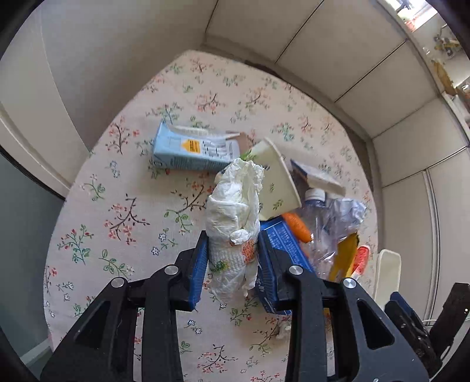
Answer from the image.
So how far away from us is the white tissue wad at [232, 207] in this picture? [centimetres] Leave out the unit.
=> 10.1
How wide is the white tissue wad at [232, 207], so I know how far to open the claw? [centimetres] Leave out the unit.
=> 3.2
